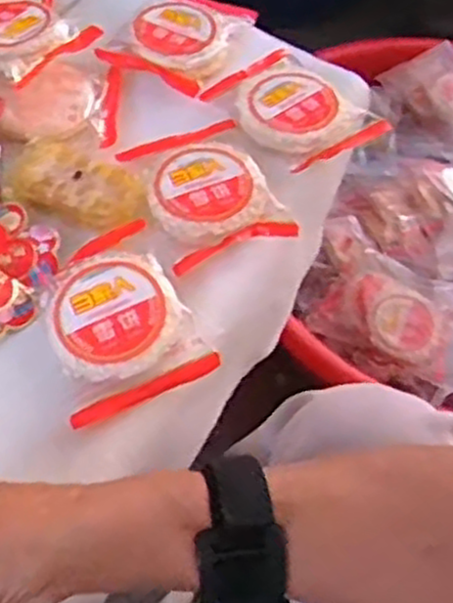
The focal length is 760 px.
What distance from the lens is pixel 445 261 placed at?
0.860 metres

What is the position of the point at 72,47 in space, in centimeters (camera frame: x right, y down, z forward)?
(-11.2, -18.5, 53.2)

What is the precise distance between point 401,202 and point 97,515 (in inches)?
26.83

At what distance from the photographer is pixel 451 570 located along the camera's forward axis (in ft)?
1.108

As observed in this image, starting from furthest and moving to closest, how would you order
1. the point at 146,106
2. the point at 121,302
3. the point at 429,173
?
the point at 429,173 → the point at 146,106 → the point at 121,302

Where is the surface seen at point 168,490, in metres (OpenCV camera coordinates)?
(-0.024, 0.076, 0.328)

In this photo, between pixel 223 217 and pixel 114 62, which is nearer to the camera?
pixel 223 217

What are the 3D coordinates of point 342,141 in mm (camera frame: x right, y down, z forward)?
(82, -113, 527)

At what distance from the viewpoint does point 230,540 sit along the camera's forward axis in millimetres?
327

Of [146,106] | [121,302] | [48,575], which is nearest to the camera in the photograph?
[48,575]

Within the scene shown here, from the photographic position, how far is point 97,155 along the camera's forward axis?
0.518 meters

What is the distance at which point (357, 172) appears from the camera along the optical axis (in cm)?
99.8

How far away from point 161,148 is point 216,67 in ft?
0.299

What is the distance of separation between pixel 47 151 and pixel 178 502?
26.1 cm

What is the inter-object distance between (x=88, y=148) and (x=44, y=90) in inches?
2.15

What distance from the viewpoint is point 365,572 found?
0.341 metres

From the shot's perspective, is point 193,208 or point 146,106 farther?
point 146,106

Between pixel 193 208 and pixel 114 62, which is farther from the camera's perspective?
pixel 114 62

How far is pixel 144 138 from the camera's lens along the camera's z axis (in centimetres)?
52.2

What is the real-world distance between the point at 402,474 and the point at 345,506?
0.101ft

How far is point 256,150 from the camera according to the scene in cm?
52.1

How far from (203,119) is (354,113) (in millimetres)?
108

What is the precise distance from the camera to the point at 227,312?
478mm
